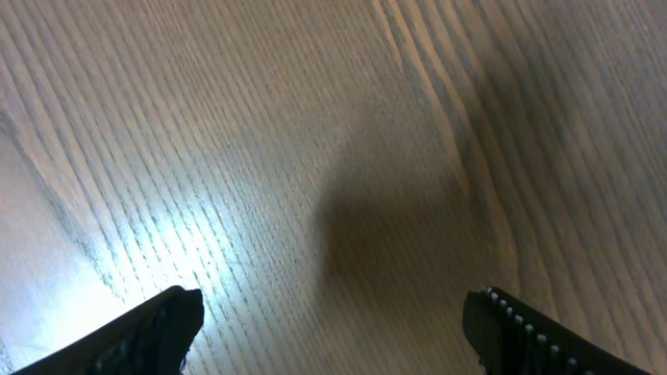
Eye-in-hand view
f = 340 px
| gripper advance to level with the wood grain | 3.7 in |
